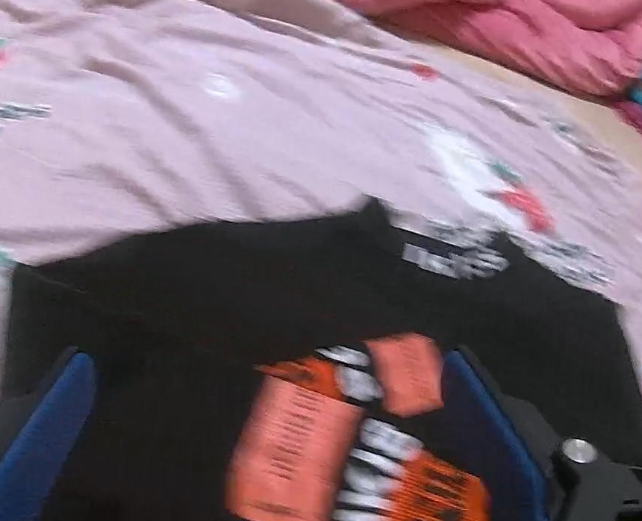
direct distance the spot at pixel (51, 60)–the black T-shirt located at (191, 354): 32 centimeters
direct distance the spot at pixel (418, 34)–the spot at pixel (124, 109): 66 centimeters
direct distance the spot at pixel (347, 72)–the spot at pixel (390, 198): 22 centimeters
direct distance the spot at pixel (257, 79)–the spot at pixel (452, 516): 40 centimeters
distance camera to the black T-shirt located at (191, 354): 22 centimeters
